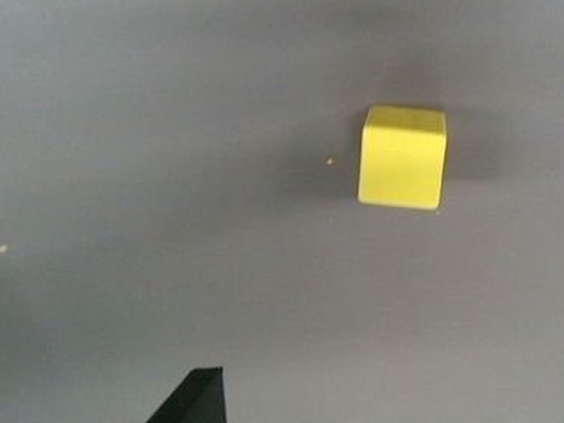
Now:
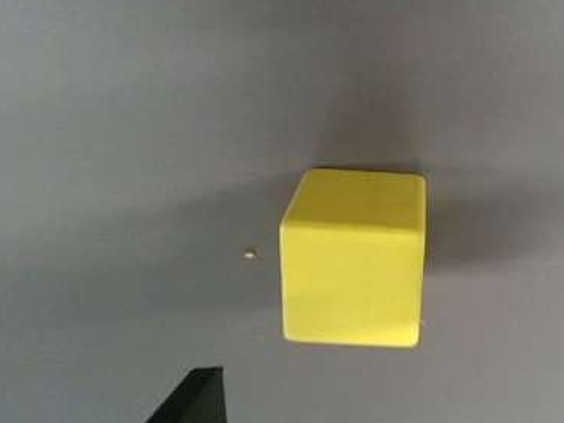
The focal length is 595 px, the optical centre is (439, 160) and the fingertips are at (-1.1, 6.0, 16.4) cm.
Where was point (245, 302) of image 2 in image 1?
[326, 192]
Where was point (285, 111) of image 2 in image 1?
[359, 69]
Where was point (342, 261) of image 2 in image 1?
[397, 151]
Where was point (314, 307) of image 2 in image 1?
[378, 179]
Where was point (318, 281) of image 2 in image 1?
[382, 162]
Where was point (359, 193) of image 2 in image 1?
[407, 115]
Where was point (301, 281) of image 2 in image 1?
[371, 162]
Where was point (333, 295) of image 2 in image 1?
[390, 172]
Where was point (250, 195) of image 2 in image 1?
[334, 120]
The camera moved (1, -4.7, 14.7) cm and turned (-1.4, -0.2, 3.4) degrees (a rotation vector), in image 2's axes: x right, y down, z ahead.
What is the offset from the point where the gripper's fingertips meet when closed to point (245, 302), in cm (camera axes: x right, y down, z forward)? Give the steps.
Match in image 1: (326, 192)
Lens distortion: small
Without the rotation = (326, 192) rotated by (1.4, 0.2, -3.4) degrees = (330, 184)
Disparity in y = 184 - 302 = -118 px
Pixels from centre = 184 - 160 = 24 px
Depth = (focal length · move down - pixels from centre · move ahead) / disparity = (595 · (-4.7) - 24 · 14.7) / (-118) = (-2796.5 - 352.8) / (-118) = -3149.3 / (-118) = 26.7 cm
Right of the camera = (x - centre x) · depth / focal length = (245 - 439) · 26.7 / 595 = -8.7 cm
Down from the camera = (y - centre y) · depth / focal length = (302 - 160) · 26.7 / 595 = 6.4 cm
Offset = (right, down, depth) - fingertips = (-8.7, 6.4, 26.7) - (-1.1, 6.0, 16.4) = (-7.6, 0.4, 10.3) cm
Would closing now pinch that exact spot? no
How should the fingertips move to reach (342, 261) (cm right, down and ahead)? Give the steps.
Match in image 1: (397, 151)
Lens distortion: small
Without the rotation = (397, 151) rotated by (1.4, 0.2, -3.4) degrees = (398, 139)
Disparity in y = 139 - 261 = -122 px
Pixels from centre = 139 - 160 = -21 px
Depth = (focal length · move down - pixels from centre · move ahead) / disparity = (595 · (-4.7) - (-21) · 14.7) / (-122) = (-2796.5 - (-308.7)) / (-122) = -2487.8 / (-122) = 20.4 cm
Right of the camera = (x - centre x) · depth / focal length = (342 - 439) · 20.4 / 595 = -3.3 cm
Down from the camera = (y - centre y) · depth / focal length = (261 - 160) · 20.4 / 595 = 3.5 cm
Offset = (right, down, depth) - fingertips = (-3.3, 3.5, 20.4) - (-1.1, 6.0, 16.4) = (-2.2, -2.5, 4.0) cm
Would closing now pinch that exact spot? no
